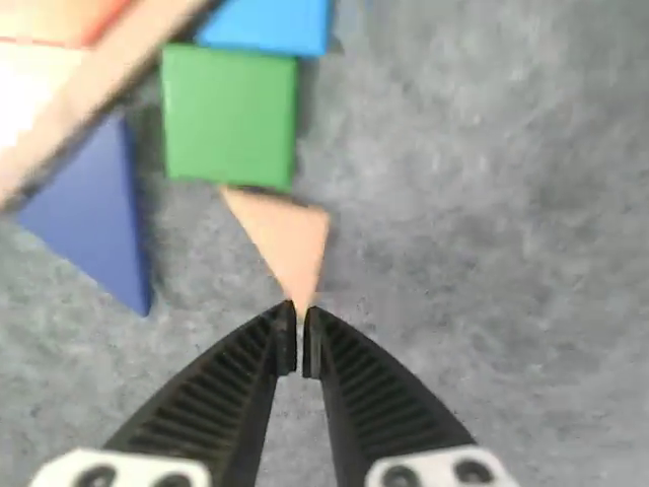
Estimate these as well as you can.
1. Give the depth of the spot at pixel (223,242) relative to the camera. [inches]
~5.9 in.
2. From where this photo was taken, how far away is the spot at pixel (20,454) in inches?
~7.0 in.
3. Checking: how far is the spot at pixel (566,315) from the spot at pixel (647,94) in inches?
~3.1 in.
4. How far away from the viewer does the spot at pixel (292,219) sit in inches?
~5.6 in.
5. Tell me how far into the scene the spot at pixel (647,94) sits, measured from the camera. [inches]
~5.6 in.
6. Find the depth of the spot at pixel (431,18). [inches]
~5.1 in.
